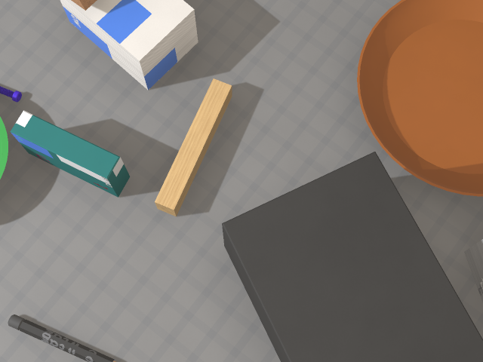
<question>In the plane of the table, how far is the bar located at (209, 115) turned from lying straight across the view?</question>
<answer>67 deg</answer>
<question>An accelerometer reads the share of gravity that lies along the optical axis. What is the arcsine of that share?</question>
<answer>73 deg</answer>
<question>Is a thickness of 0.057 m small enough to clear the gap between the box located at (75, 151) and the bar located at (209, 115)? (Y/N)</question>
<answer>N</answer>
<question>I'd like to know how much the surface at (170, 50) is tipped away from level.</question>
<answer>90 deg</answer>
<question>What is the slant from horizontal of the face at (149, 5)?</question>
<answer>0 deg</answer>
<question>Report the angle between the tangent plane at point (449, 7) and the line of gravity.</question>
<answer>53 deg</answer>
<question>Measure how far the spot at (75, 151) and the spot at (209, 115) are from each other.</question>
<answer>0.096 m</answer>
